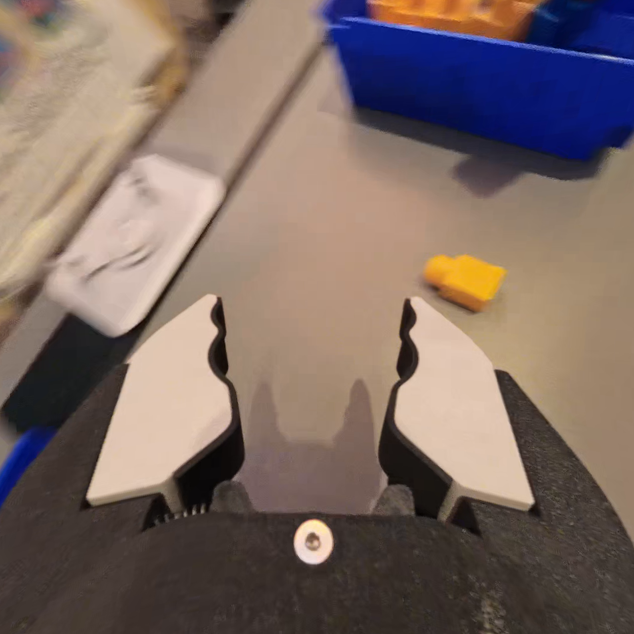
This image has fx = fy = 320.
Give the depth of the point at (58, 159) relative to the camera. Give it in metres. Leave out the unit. 0.249
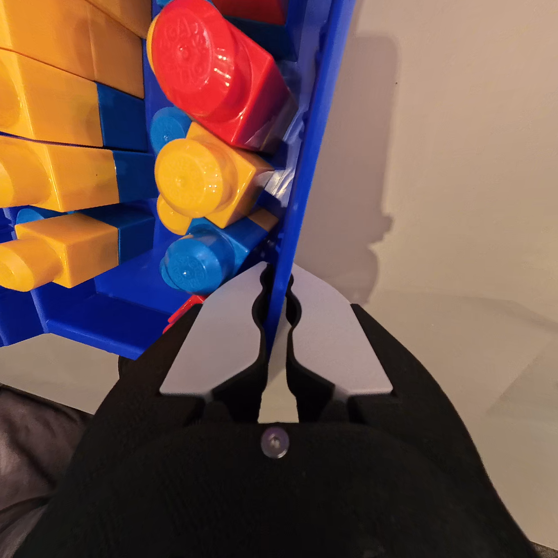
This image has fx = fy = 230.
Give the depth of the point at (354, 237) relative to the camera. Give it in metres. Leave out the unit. 0.175
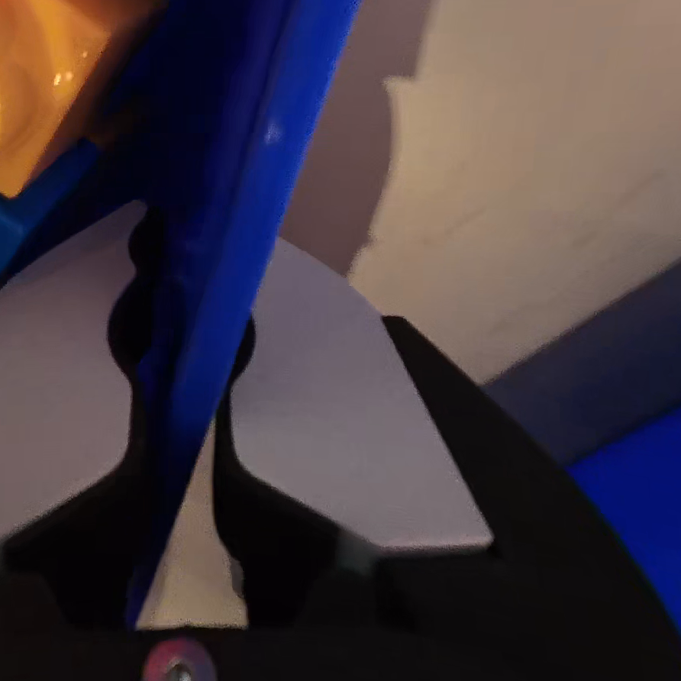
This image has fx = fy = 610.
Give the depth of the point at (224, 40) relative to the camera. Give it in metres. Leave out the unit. 0.124
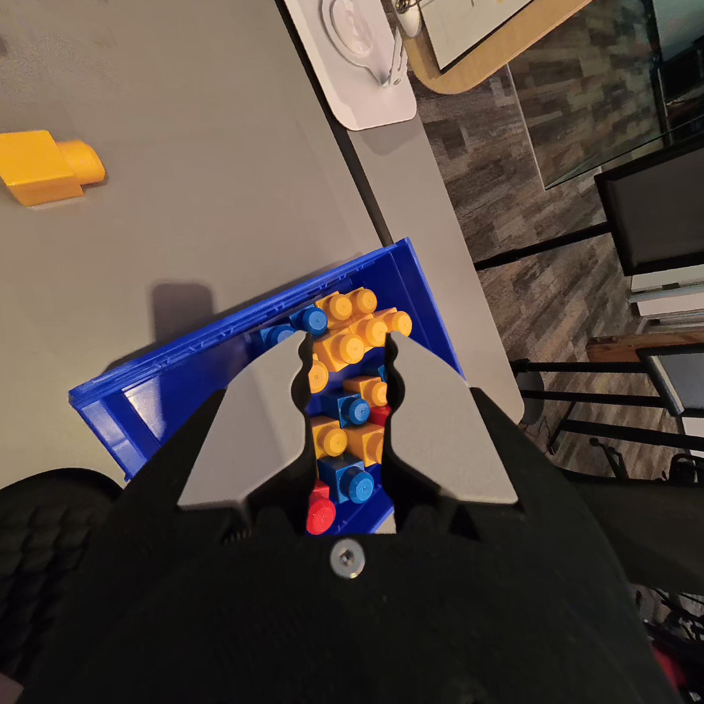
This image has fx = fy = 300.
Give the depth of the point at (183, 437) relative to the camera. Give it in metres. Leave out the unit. 0.078
